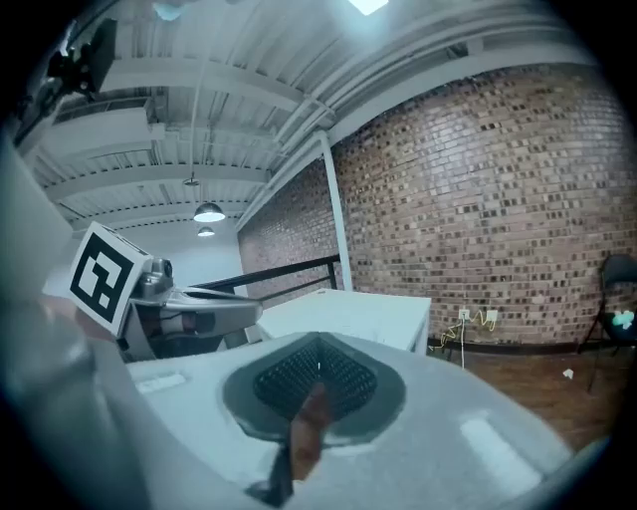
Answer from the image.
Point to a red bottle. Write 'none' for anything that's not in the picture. none
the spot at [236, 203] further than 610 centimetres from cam Nope.
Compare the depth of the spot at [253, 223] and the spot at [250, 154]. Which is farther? The spot at [253, 223].
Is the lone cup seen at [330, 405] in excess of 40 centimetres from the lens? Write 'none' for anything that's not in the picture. none
